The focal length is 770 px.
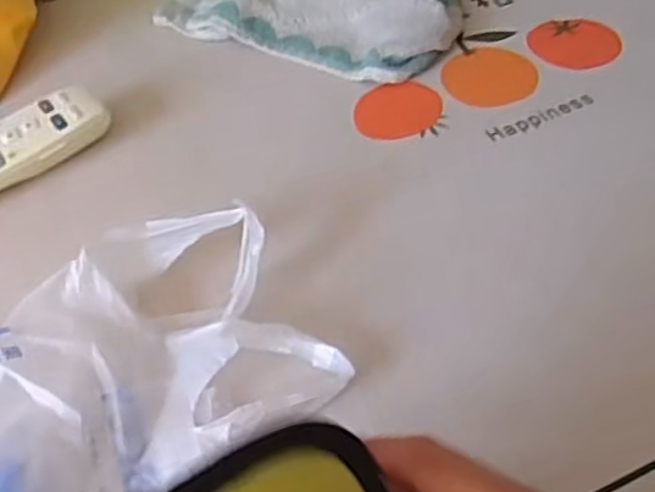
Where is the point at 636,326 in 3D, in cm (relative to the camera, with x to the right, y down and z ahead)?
(15.8, 4.1, 39.2)

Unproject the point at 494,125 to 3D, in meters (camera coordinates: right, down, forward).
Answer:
(0.110, -0.079, 0.510)

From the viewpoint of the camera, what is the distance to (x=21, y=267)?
0.467 meters

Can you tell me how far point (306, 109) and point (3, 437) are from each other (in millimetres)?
288

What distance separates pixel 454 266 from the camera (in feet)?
1.456

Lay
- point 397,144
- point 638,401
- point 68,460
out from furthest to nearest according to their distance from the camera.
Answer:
1. point 397,144
2. point 638,401
3. point 68,460

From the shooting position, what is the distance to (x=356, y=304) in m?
0.429

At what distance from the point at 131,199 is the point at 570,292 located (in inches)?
10.79

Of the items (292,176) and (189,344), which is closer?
(189,344)

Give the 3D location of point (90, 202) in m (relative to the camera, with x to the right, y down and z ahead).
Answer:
(-0.150, -0.028, 0.497)

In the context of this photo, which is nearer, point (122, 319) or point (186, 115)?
point (122, 319)

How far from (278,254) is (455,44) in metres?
0.226

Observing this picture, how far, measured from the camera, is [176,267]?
440mm

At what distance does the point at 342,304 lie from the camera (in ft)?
1.410

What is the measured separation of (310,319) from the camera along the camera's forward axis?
42.1cm

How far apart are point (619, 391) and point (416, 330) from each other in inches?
4.36

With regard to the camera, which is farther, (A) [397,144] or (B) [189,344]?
(A) [397,144]

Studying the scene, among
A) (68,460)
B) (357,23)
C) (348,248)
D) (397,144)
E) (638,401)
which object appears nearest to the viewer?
(68,460)

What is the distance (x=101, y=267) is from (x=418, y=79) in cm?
25.6

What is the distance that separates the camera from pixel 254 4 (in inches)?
23.70

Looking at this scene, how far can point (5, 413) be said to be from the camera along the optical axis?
0.366 meters

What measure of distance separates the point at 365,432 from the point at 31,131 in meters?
0.300

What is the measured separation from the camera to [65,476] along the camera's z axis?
0.356 metres
